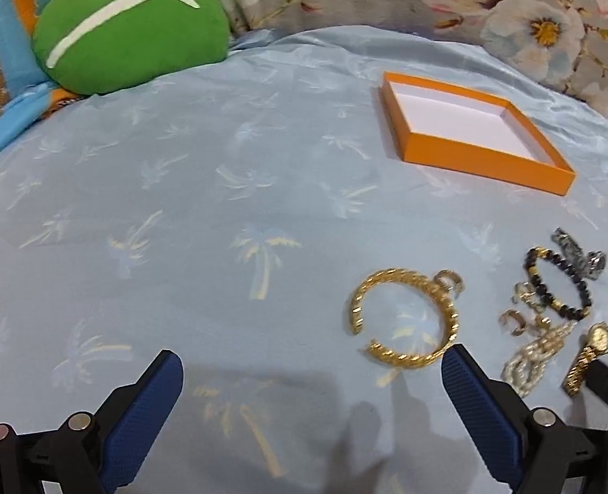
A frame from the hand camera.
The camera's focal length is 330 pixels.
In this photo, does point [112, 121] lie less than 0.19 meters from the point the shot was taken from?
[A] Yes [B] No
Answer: [B]
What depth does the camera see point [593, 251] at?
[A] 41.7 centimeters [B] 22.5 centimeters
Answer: [B]
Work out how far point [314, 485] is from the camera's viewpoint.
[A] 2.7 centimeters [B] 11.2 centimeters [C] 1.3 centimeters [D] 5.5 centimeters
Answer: [B]
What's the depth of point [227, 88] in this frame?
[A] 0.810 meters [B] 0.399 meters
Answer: [B]
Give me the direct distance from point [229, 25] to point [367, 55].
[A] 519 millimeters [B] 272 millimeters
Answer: [B]
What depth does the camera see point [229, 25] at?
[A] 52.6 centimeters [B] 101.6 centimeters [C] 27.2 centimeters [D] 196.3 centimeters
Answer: [A]
